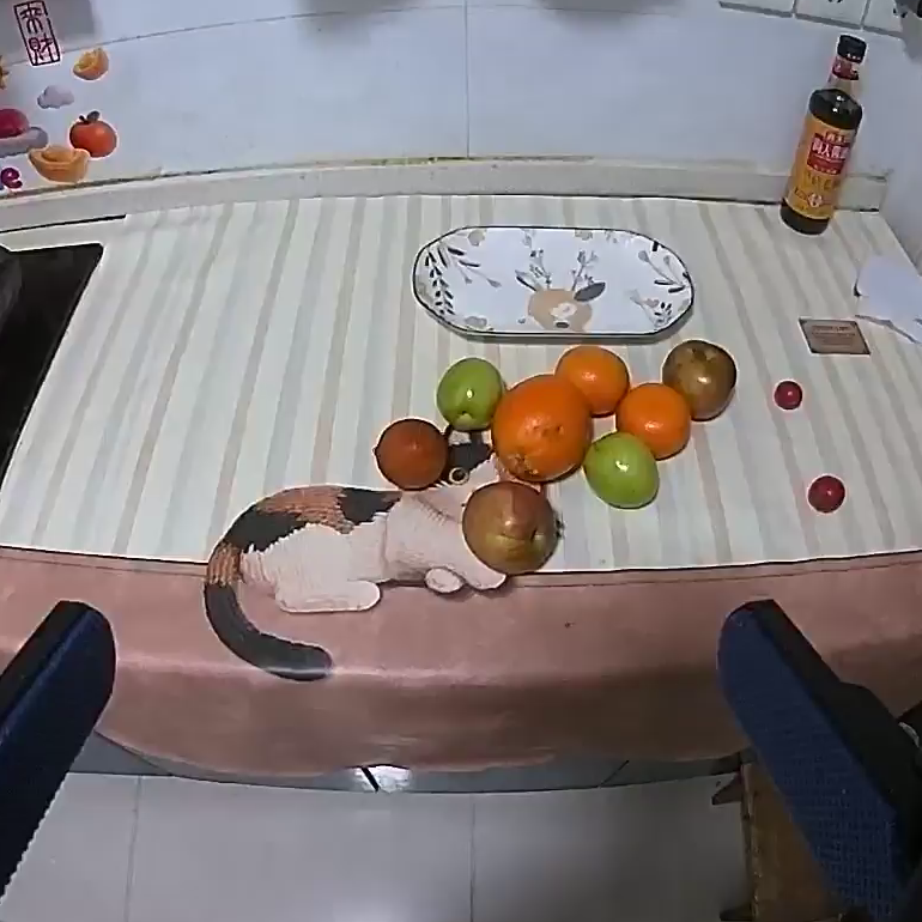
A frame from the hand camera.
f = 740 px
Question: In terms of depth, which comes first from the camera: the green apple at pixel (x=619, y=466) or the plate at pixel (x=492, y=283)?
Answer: The green apple.

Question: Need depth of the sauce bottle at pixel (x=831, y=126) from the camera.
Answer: ~66.5 cm.

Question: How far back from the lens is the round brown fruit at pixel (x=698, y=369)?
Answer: ~58.0 cm.

